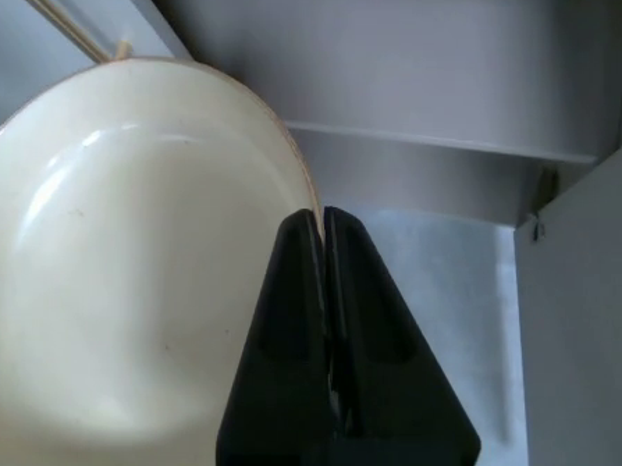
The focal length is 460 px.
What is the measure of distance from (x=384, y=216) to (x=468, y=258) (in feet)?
0.533

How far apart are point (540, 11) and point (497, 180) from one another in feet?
1.024

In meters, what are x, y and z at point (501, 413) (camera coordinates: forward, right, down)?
(0.757, 0.311, 0.296)

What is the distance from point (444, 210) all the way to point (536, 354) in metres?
0.256

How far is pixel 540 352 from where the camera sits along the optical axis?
0.600m

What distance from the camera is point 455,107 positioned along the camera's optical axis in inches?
18.92

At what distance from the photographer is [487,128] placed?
0.477 m

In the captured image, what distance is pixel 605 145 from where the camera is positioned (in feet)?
1.495

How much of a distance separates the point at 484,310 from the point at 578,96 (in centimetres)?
42.7

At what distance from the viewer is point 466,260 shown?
0.813m

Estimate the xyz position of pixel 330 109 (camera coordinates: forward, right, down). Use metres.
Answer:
(0.504, 0.021, -0.136)

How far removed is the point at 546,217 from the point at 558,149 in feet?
0.512

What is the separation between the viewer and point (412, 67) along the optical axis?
48.7cm

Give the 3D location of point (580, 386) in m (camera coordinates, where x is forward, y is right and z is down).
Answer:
(0.481, 0.278, 0.158)

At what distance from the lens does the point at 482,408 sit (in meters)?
0.762

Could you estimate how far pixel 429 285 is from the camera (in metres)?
0.815

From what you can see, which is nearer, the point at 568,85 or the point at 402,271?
the point at 568,85

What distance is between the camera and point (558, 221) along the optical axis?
557 mm

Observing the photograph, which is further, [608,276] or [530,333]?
[530,333]

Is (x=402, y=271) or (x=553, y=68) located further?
(x=402, y=271)

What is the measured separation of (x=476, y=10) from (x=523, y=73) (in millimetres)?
80
